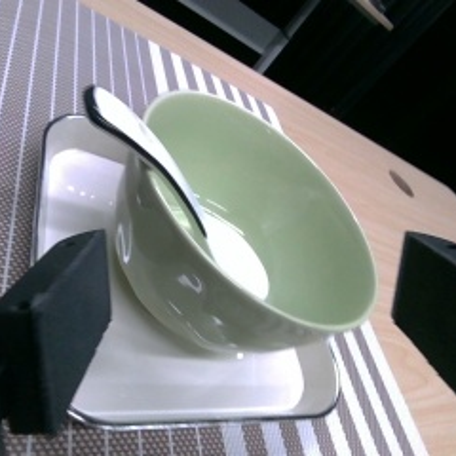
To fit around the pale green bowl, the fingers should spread 0.111 m.
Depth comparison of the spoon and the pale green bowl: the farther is the pale green bowl.
